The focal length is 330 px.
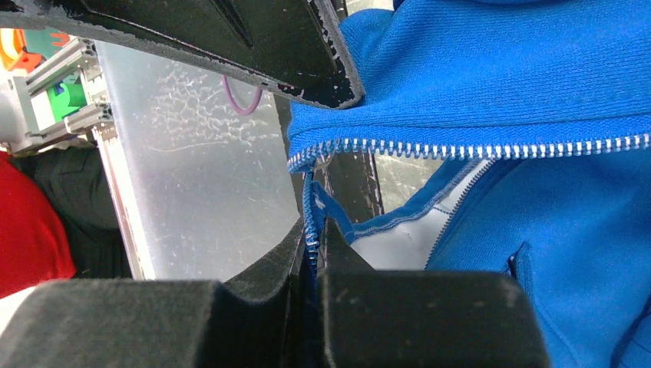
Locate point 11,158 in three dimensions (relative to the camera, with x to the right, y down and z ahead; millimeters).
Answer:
(-783, -59, 805)

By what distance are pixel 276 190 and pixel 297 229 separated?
0.34 meters

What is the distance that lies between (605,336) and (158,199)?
2.085 feet

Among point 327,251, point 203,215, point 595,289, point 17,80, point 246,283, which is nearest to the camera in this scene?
point 246,283

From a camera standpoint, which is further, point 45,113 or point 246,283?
point 45,113

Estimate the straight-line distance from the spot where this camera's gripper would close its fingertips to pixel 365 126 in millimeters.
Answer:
59

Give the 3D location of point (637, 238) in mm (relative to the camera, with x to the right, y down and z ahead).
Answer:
(231, 43, 249)

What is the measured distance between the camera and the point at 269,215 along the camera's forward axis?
18.61 inches

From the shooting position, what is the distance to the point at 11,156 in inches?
31.79

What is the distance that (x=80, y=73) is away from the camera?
25.79 inches

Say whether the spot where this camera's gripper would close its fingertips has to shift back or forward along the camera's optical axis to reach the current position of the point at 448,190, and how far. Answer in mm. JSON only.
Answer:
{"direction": "forward", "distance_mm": 184}

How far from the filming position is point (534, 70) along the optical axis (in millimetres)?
106

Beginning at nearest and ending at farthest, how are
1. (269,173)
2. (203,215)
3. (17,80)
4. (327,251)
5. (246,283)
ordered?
(246,283) → (327,251) → (269,173) → (203,215) → (17,80)

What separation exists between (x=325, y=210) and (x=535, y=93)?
8.5cm

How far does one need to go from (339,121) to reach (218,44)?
0.136ft

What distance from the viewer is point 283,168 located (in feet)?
1.46

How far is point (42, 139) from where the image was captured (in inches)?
28.93

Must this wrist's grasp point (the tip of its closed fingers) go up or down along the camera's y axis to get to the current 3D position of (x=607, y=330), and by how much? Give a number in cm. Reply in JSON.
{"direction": "down", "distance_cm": 9.8}

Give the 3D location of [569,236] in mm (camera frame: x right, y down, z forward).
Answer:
(179, 41, 248)

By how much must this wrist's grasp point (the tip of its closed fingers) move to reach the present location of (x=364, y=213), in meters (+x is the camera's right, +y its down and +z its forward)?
(0.045, 0.019, 0.251)

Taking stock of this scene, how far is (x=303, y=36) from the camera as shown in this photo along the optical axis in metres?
0.09

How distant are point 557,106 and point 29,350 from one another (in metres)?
0.13

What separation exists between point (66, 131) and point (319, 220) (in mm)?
780

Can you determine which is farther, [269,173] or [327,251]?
[269,173]

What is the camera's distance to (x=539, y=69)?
10.5cm

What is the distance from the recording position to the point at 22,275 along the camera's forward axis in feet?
2.48

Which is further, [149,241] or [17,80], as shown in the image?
[17,80]
